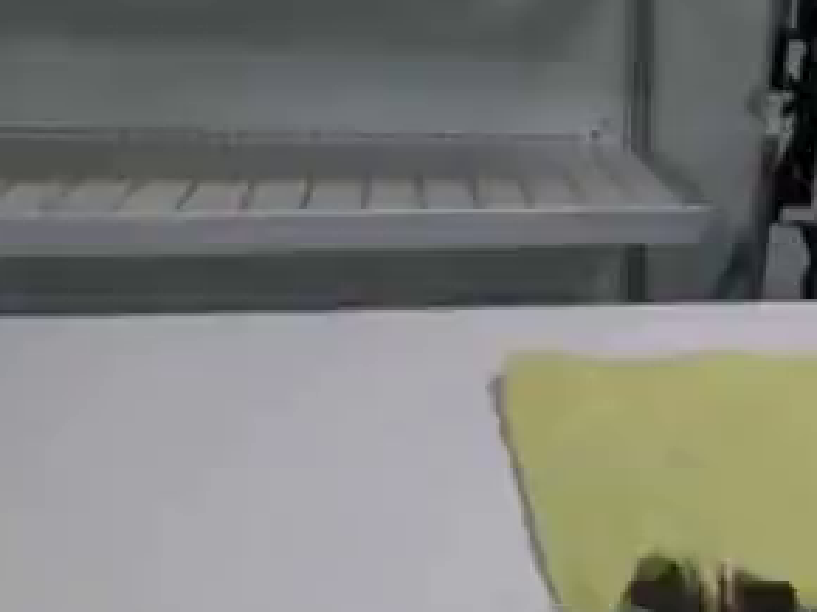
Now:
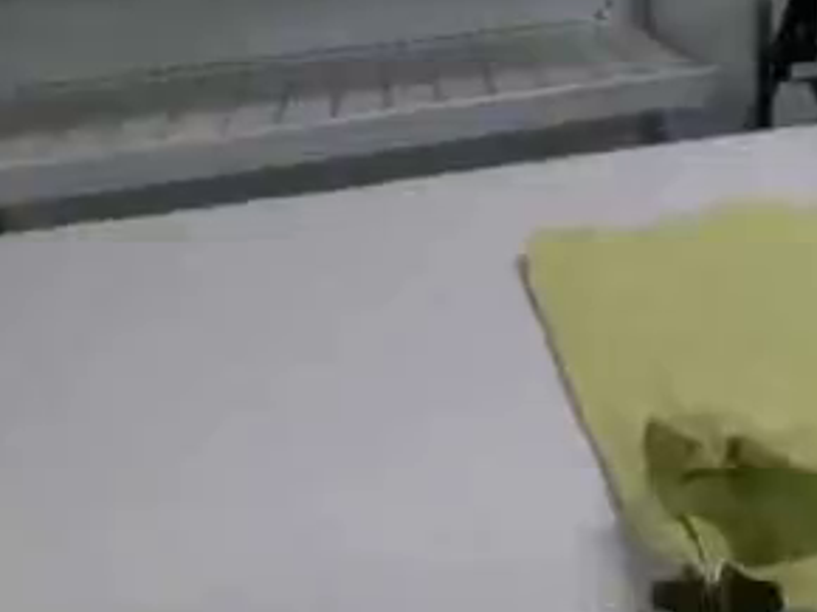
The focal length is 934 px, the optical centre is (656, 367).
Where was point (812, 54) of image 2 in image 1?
[806, 198]
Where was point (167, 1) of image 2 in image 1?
[150, 63]
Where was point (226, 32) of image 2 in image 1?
[208, 102]
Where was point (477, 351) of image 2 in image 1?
[419, 561]
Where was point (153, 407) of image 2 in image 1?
out of view
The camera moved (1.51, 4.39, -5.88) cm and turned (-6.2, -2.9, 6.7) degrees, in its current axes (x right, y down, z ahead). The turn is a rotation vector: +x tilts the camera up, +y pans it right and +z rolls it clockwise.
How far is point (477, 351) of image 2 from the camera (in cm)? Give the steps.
Same point in image 1: (419, 561)
Lens distortion: small
With the camera's turn undone = (419, 561) rotated by (6.2, 2.9, -6.7) degrees = (490, 479)
Disparity in y = 479 − 351 = 128 px
Pixels from centre = 479 − 367 = 112 px
Depth = (focal length × move down − pixels from centre × move ahead) ÷ disparity = (934 × 4.39 − 112 × (-5.88)) ÷ 128 = (4100.26 − (-658.56)) ÷ 128 = 4758.82 ÷ 128 = 37.2 cm
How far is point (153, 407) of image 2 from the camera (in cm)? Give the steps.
Same point in image 1: out of view, so can't triangulate
Depth by eye ≈ 34.7 cm
